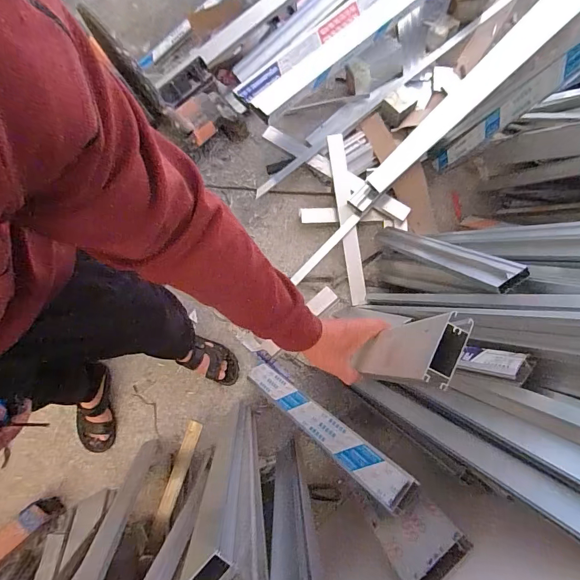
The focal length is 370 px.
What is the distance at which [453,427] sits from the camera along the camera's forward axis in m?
0.579

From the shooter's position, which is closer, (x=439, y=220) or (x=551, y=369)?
(x=551, y=369)

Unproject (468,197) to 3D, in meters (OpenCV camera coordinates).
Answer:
(0.630, -0.324, 1.296)

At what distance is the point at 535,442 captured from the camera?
44.6cm

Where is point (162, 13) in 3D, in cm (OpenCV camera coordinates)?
(-47.7, -105.2, 158.5)

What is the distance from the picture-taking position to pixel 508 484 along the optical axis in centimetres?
44.7

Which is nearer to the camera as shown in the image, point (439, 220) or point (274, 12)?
point (439, 220)

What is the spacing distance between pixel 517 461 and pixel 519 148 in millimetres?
1025

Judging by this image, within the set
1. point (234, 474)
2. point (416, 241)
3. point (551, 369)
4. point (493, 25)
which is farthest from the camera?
point (493, 25)

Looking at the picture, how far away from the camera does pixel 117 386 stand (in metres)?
1.202

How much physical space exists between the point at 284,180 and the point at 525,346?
3.356 feet

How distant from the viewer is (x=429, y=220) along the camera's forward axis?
1220mm

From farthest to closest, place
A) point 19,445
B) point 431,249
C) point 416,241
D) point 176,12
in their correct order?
point 176,12 → point 19,445 → point 416,241 → point 431,249

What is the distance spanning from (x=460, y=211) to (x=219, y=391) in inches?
39.82

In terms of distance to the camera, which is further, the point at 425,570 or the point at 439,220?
the point at 439,220

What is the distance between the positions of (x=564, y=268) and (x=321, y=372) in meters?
0.734

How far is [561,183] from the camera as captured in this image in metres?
1.065

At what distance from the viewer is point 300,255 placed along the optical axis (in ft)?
4.142

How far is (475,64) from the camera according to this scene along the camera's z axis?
1388 millimetres

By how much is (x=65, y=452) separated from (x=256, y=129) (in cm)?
122.7

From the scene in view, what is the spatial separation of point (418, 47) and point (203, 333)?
4.191 ft

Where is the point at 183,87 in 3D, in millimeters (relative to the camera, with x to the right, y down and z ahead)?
(-323, -624, 1261)

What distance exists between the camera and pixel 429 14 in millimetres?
1383
